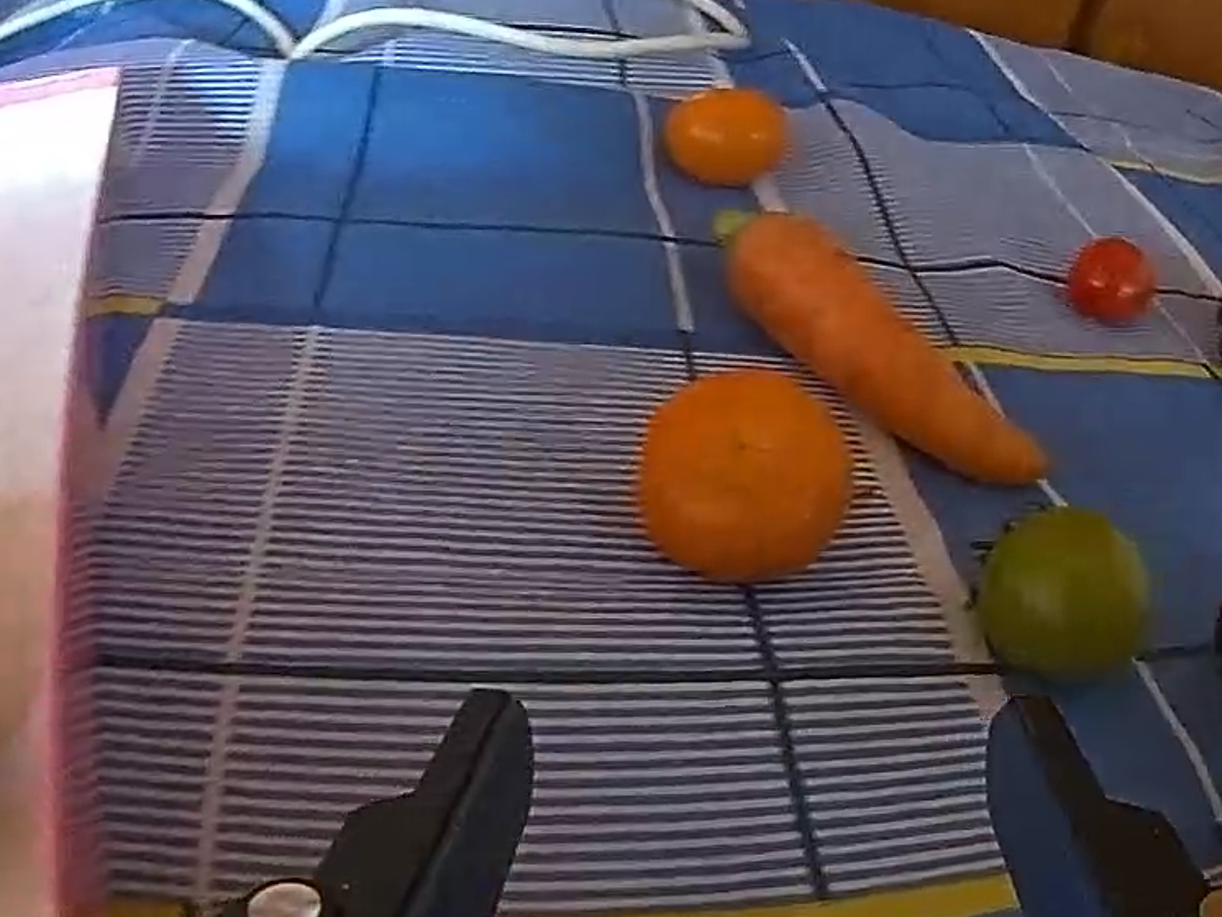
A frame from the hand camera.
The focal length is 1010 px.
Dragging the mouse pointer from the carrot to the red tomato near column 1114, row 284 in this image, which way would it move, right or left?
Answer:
Right
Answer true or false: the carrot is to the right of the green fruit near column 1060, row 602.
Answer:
False
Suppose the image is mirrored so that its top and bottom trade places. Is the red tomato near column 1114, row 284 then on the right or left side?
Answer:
Right
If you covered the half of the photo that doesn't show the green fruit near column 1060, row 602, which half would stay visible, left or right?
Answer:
Right
